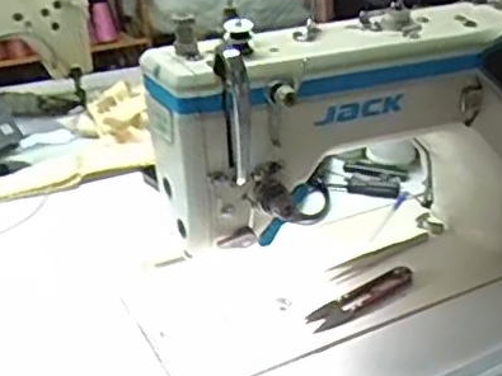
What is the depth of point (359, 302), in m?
0.608
